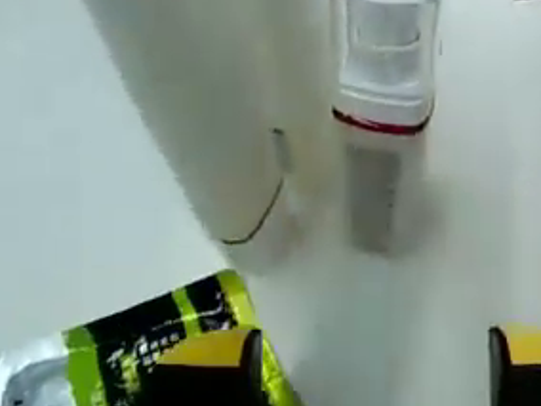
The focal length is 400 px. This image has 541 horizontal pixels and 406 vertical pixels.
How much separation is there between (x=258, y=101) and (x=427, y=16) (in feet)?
0.207

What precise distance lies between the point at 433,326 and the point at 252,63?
0.402ft

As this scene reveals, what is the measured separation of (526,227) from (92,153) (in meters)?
0.255

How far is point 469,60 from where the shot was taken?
9.59 inches

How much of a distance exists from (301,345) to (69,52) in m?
0.337

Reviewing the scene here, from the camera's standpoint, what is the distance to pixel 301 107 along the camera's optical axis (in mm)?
157

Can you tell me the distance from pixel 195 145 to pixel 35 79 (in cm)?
30.6

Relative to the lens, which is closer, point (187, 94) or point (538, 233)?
point (187, 94)

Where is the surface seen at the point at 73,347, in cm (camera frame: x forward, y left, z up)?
(16.8, 9.7, -6.9)

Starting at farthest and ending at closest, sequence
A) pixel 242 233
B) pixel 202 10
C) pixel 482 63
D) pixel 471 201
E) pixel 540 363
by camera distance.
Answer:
pixel 482 63, pixel 471 201, pixel 242 233, pixel 202 10, pixel 540 363

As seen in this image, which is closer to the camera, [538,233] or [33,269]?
[538,233]

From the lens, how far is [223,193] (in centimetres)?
13.1

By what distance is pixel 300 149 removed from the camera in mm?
174

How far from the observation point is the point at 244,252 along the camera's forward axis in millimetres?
163

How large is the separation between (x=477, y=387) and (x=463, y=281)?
0.159ft

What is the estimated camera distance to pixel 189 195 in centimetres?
13.0

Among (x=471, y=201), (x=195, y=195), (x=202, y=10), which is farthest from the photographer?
(x=471, y=201)

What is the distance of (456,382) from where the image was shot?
0.445ft

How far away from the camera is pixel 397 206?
13.6cm

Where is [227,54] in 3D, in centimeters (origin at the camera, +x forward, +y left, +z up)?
(10.6, 1.3, 4.0)

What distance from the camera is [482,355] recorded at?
13.9 centimetres

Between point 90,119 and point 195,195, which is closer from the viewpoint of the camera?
point 195,195

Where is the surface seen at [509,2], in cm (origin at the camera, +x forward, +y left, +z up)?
(28.6, -21.1, 18.2)
